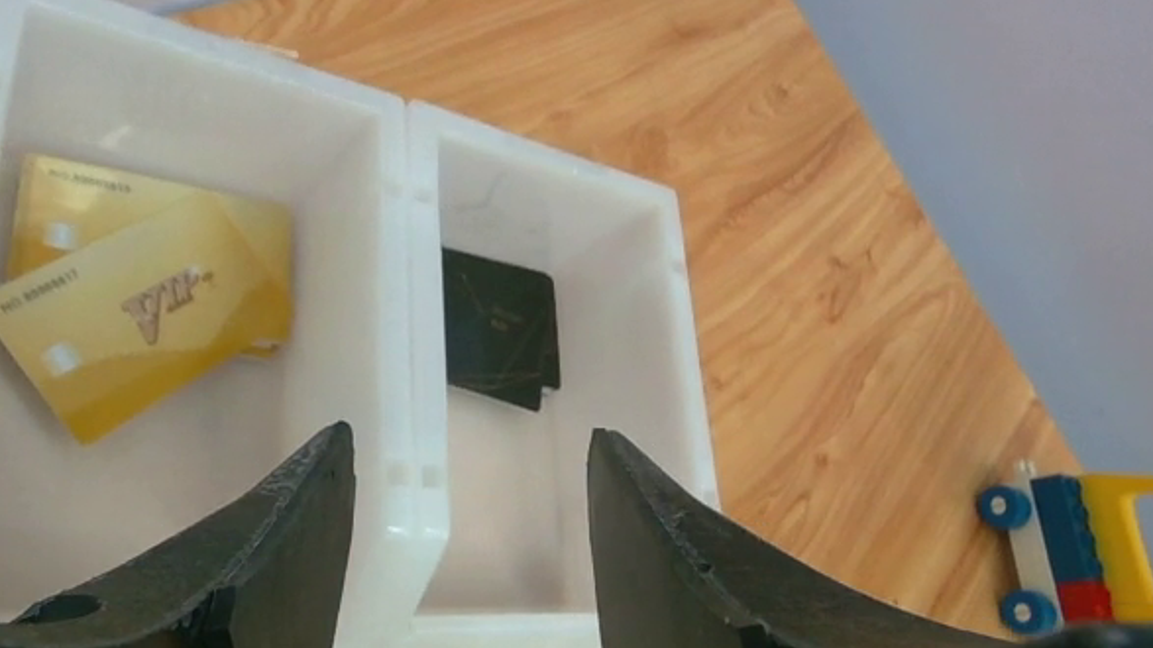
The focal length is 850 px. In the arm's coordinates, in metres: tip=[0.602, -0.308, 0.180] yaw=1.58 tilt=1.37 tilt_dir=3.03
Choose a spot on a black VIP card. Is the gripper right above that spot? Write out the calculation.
Black VIP card: pixel (501, 297)
Spot straight below the gripper: (224, 580)
Offset right in the image ≈ 0.092 m
Offset up in the image ≈ 0.120 m
Image right, in the arm's axes = (cos(yaw), sin(yaw)) = (cos(1.58), sin(1.58)) = (-0.009, 1.000)
Image up, in the arm's axes = (-sin(yaw), cos(yaw)) = (-1.000, -0.009)
Move = offset right · image right + offset up · image up = 0.092 · (-0.009, 1.000) + 0.120 · (-1.000, -0.009) = (-0.121, 0.091) m
Target = tip + move = (0.602, -0.308) + (-0.121, 0.091) = (0.481, -0.217) m
Length of the move = √((-0.121)² + 0.091²) = 0.151 m
Lined up (within 0.02 m)? 0.151 ≥ 0.02, so no
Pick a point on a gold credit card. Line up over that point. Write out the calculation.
Gold credit card: pixel (118, 319)
Spot straight below the gripper: (224, 580)
Offset right in the image ≈ -0.049 m
Offset up in the image ≈ 0.072 m
Image right, in the arm's axes = (cos(yaw), sin(yaw)) = (cos(1.58), sin(1.58)) = (-0.009, 1.000)
Image up, in the arm's axes = (-sin(yaw), cos(yaw)) = (-1.000, -0.009)
Move = offset right · image right + offset up · image up = -0.049 · (-0.009, 1.000) + 0.072 · (-1.000, -0.009) = (-0.072, -0.050) m
Target = tip + move = (0.602, -0.308) + (-0.072, -0.050) = (0.530, -0.358) m
Length of the move = √((-0.072)² + (-0.050)²) = 0.088 m
Lined up to begin with (within 0.02 m)? 0.088 ≥ 0.02, so no
